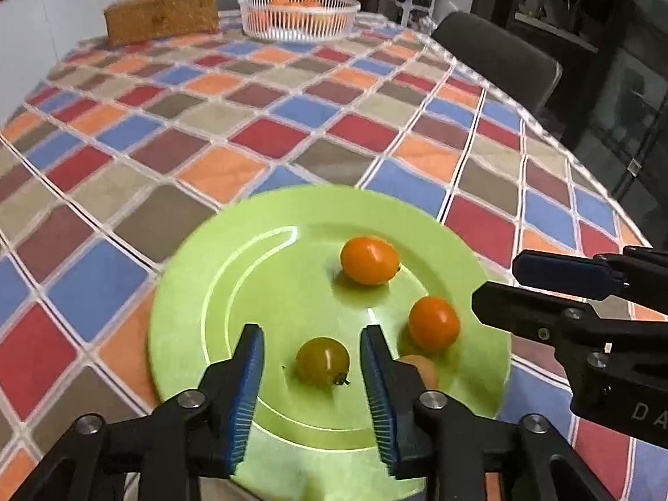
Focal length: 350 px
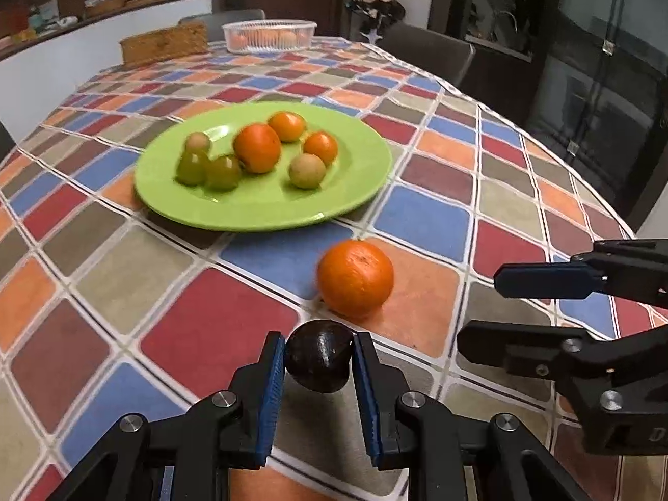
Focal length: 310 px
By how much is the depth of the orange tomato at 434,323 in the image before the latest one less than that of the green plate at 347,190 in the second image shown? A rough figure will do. 3 centimetres.
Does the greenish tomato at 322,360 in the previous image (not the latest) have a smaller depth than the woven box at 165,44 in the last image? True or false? True.
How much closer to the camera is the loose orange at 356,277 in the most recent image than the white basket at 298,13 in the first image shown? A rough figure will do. 42 centimetres.
